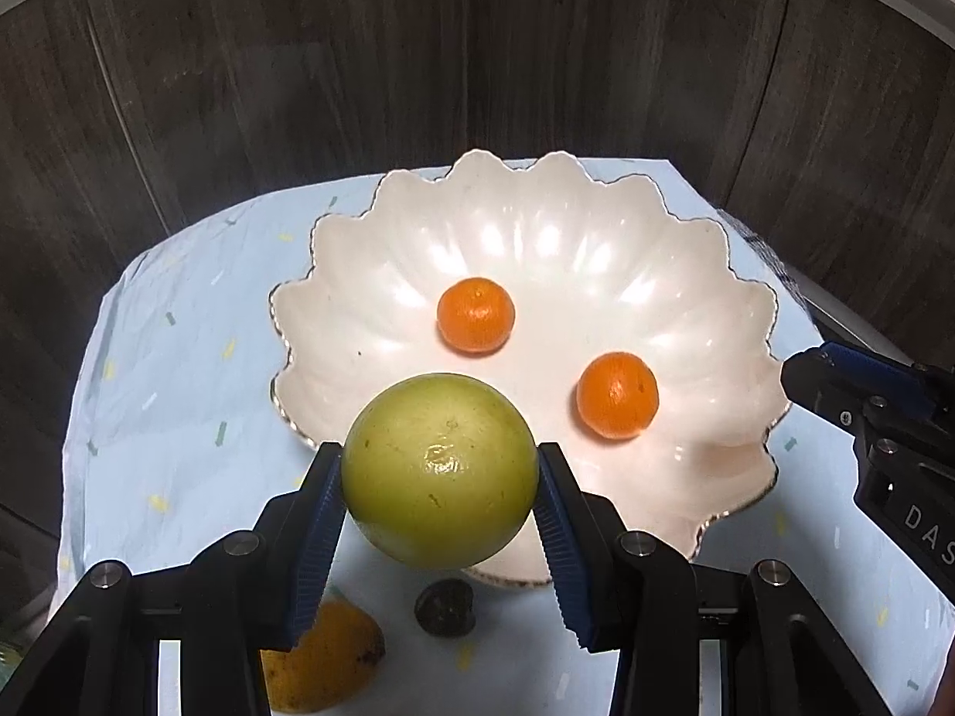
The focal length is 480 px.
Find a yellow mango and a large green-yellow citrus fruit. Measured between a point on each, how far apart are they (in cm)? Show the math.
Yellow mango: at (329, 659), depth ≈ 15.8 cm
Large green-yellow citrus fruit: at (441, 469), depth ≈ 8.9 cm
Difference across the image ≈ 11.7 cm
Depth difference = 15.8 − 8.9 = 6.9 cm
Distance = √(difference across the image² + depth difference²) = √(11.7² + 6.9²) = 13.6 cm
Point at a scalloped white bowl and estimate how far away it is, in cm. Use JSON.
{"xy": [367, 272], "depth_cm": 29.5}
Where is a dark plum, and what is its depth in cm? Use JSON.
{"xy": [445, 608], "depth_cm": 18.5}
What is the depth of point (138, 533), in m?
0.212
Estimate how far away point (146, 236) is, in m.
0.403
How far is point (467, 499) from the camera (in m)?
0.088
